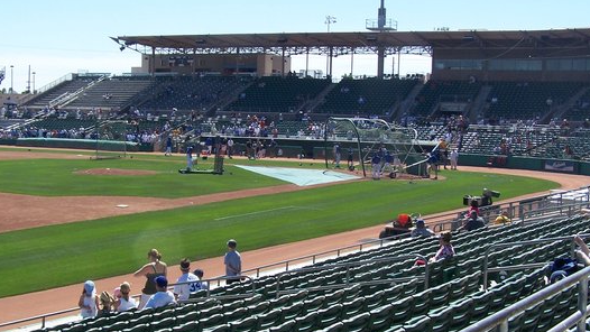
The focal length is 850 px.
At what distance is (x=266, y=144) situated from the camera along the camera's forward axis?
2633 inches

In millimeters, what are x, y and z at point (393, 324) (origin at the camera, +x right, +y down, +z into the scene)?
(1075, 1739, 9312)

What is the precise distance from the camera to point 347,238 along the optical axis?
27646 mm

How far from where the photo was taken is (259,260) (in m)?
23.6

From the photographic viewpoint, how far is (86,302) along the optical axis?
561 inches

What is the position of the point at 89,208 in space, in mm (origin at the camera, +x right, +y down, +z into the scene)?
(-8153, 1666, 33454)

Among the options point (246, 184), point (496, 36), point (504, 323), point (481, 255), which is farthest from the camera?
point (496, 36)

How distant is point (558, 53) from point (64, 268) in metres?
56.7

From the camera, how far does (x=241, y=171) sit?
51.5 metres

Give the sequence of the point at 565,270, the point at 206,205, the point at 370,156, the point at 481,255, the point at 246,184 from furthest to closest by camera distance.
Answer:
the point at 370,156 > the point at 246,184 > the point at 206,205 > the point at 481,255 > the point at 565,270

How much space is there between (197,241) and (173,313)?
1425 cm

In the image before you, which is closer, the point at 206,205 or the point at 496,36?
the point at 206,205

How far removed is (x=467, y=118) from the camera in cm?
6947

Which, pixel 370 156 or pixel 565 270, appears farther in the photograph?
pixel 370 156

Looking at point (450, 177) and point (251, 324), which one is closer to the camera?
point (251, 324)

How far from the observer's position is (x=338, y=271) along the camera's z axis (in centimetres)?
1542

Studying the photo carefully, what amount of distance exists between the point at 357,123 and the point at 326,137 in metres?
4.15

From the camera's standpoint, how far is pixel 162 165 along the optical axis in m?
54.7

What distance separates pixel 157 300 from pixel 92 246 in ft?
40.9

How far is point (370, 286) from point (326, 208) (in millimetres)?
21686

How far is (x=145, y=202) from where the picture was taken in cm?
3569

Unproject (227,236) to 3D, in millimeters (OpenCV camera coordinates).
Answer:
(-2210, 2283, 27601)

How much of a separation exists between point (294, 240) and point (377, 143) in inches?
970
